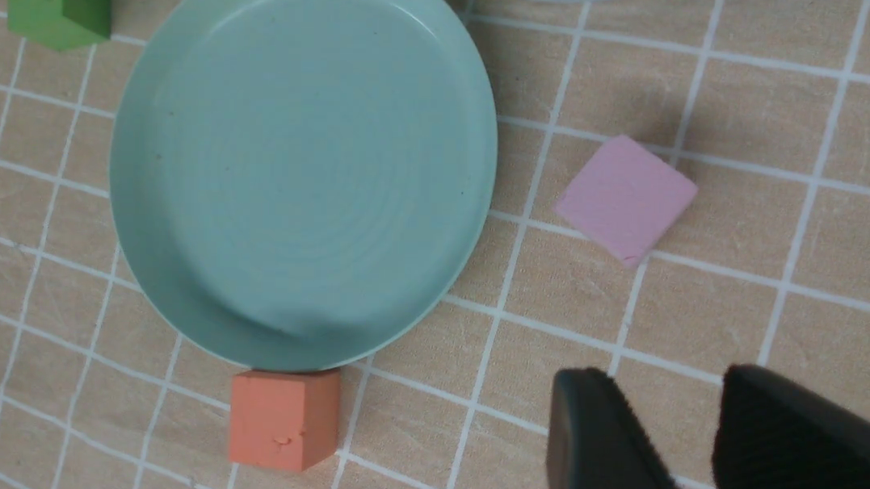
Suppose someone rolled the salmon block located at 283,403 directly at the pink cube located at 624,201. Would it head toward the right or left of the photo?
[A] right
[B] left
-> A
Suppose a light puff of air blows the pink cube located at 624,201 slightly toward the camera's left. Do the pink cube located at 624,201 and the green cube located at 60,6 end up further apart or closer together?
[A] closer together
[B] further apart
-> A
If a line-scan sensor read this frame column by column starting from the right edge, which would it capture first, the salmon block located at 283,403 or the green cube located at 60,6?
[A] the green cube
[B] the salmon block
-> B
